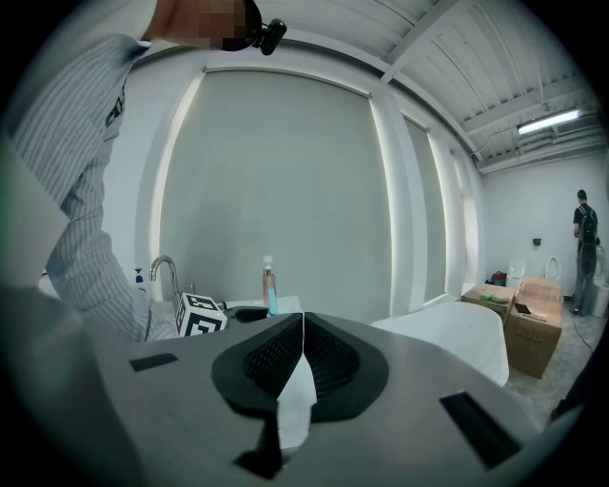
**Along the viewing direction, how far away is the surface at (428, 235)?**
1148 millimetres

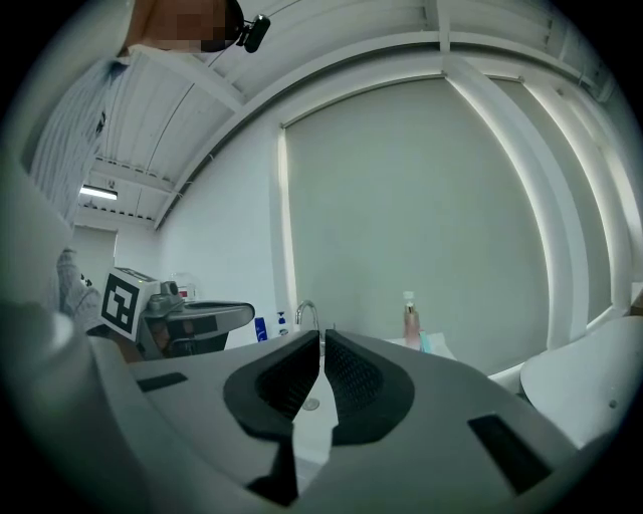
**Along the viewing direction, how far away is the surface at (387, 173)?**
769 millimetres

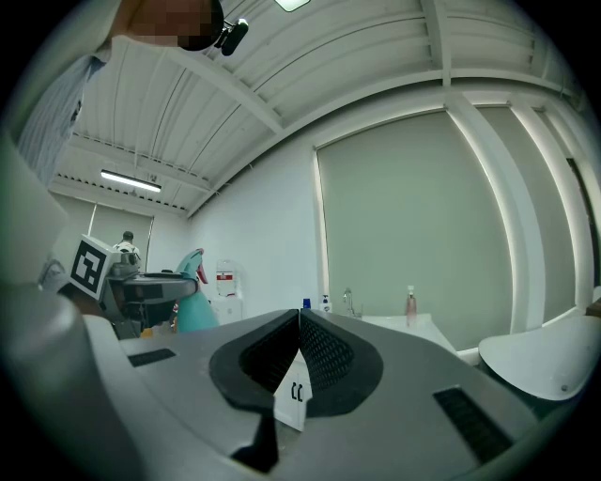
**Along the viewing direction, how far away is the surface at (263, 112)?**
1160 millimetres

